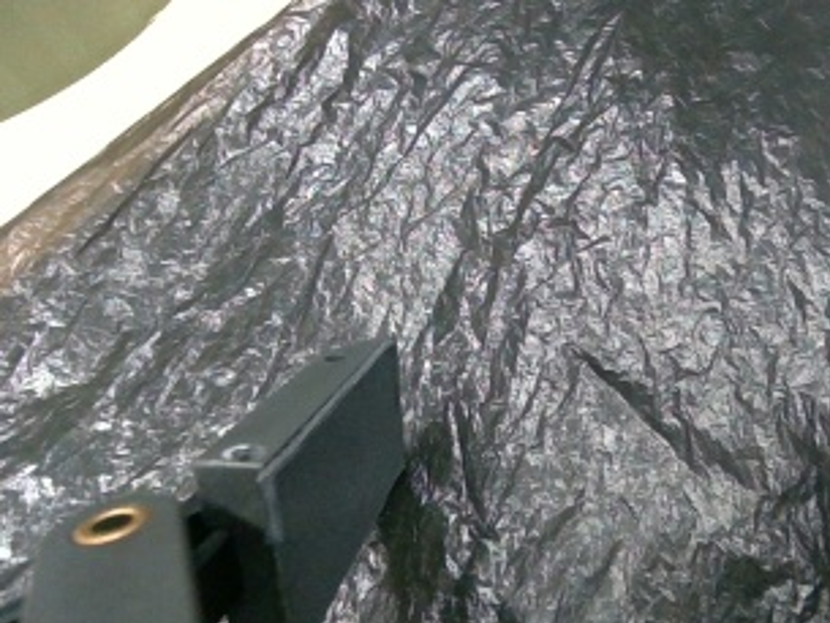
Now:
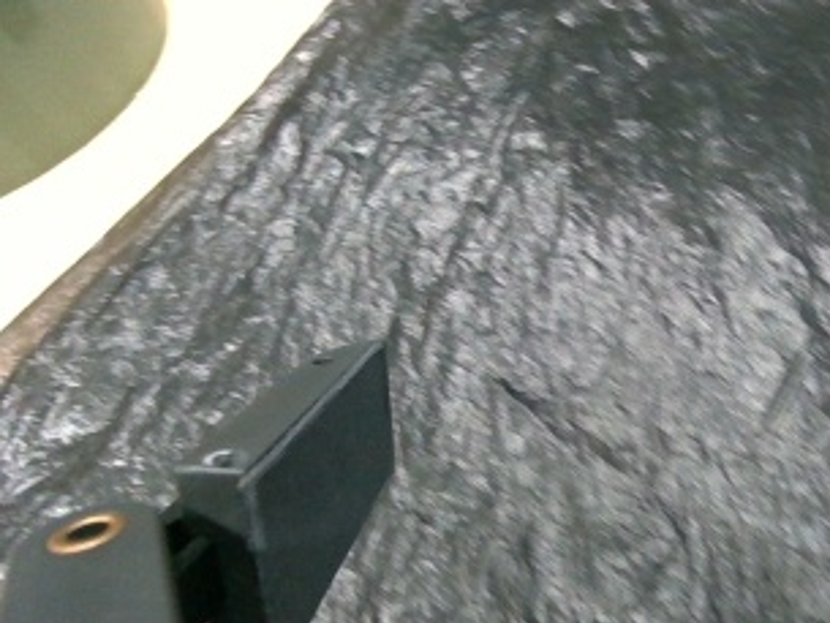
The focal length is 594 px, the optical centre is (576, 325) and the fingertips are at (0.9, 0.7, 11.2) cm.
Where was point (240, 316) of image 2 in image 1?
[265, 255]
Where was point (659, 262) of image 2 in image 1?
[786, 220]
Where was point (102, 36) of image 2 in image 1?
out of view
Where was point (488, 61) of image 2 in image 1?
out of view
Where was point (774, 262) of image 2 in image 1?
out of view
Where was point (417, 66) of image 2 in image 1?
out of view
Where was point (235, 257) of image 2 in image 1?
[263, 182]
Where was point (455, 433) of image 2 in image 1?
[525, 420]
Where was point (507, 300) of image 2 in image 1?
[594, 256]
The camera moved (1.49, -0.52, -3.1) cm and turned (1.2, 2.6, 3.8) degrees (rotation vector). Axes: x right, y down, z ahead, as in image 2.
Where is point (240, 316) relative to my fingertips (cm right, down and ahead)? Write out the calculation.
Match in image 1: (265, 255)
Lens distortion: small
Corrected for the turn = (265, 255) rotated by (-1.2, -2.6, -3.8) degrees = (227, 288)
Parallax in y = 288 - 316 = -28 px
Pixels from centre = 288 - 325 = -37 px
Depth = (focal length · move down - pixels from centre · move ahead) / parallax = (594 · (-0.52) - (-37) · (-3.1)) / (-28) = (-308.88 - 114.7) / (-28) = -423.58 / (-28) = 15.1 cm
Right of the camera = (x - centre x) · depth / focal length = (240 - 576) · 15.1 / 594 = -8.5 cm
Down from the camera = (y - centre y) · depth / focal length = (316 - 325) · 15.1 / 594 = -0.2 cm
From the fingertips = (right, down, depth) - fingertips = (-8.5, -0.2, 15.1) - (0.9, 0.7, 11.2) = (-9.4, -0.9, 3.9) cm
Would closing now pinch that exact spot? no
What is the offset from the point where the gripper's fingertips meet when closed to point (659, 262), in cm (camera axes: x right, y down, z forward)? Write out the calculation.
Match in image 1: (786, 220)
Lens distortion: small
Corrected for the turn = (786, 220) rotated by (-1.2, -2.6, -3.8) degrees = (749, 222)
Parallax in x = 749 - 659 = 90 px
Pixels from centre = 749 - 576 = 173 px
Depth = (focal length · move right - pixels from centre · move ahead) / parallax = (594 · 1.49 - 173 · (-3.1)) / 90 = (885.06 - (-536.3)) / 90 = 1421.36 / 90 = 15.8 cm
Right of the camera = (x - centre x) · depth / focal length = (659 - 576) · 15.8 / 594 = 2.2 cm
Down from the camera = (y - centre y) · depth / focal length = (262 - 325) · 15.8 / 594 = -1.7 cm
From the fingertips = (right, down, depth) - fingertips = (2.2, -1.7, 15.8) - (0.9, 0.7, 11.2) = (1.3, -2.4, 4.6) cm
Would closing now pinch that exact spot? no
